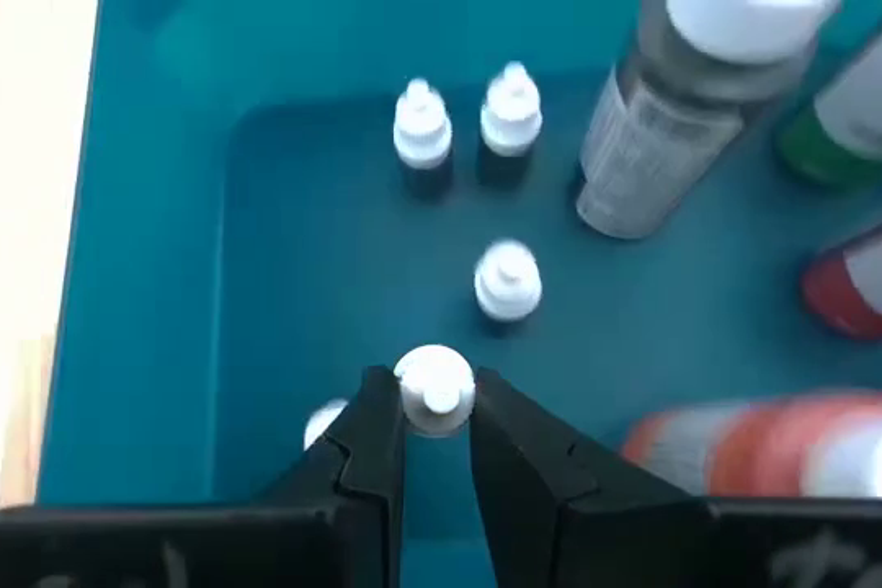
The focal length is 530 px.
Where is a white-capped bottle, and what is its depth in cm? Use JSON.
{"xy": [719, 56], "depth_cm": 9.7}
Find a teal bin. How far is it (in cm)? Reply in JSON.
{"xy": [267, 271], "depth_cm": 19.0}
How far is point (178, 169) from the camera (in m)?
0.172
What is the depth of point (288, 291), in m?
0.188
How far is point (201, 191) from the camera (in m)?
0.184
